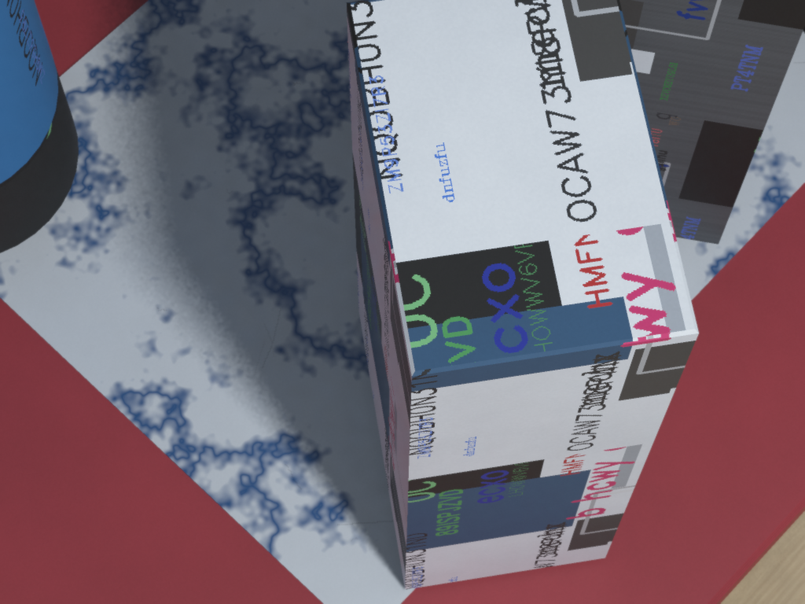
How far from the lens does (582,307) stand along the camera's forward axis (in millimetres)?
399

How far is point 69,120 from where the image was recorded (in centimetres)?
60.5

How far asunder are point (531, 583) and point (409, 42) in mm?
208

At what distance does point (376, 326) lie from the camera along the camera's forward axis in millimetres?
508

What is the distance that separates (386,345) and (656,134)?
0.126 metres

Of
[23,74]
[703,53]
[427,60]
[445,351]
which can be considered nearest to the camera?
[445,351]

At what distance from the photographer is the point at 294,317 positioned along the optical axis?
60.0cm

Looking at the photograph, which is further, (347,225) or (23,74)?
(347,225)

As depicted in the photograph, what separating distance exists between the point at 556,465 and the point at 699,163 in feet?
0.435

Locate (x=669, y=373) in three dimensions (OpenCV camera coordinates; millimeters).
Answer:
(59, 16, 418)

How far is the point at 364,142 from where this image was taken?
0.438 meters

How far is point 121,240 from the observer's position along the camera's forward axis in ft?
2.000

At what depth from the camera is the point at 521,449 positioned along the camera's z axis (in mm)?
453

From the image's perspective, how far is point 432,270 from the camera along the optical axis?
1.317 ft

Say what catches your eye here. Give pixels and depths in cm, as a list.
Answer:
- box (510,277): 40.1 cm

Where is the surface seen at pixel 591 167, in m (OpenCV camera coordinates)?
(0.041, -0.029, 0.411)

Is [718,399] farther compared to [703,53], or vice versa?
[718,399]

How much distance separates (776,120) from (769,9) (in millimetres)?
153
